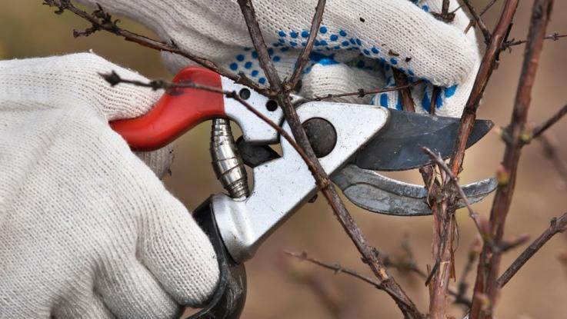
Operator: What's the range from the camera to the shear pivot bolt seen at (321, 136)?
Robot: Roughly 42.7 cm.
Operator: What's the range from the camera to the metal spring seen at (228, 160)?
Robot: Roughly 43.9 cm.
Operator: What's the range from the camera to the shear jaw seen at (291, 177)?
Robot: Roughly 42.9 cm.
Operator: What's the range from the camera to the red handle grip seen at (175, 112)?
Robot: Roughly 44.2 cm.
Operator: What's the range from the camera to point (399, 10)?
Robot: Roughly 44.6 cm.
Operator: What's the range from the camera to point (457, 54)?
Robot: Roughly 44.4 cm.
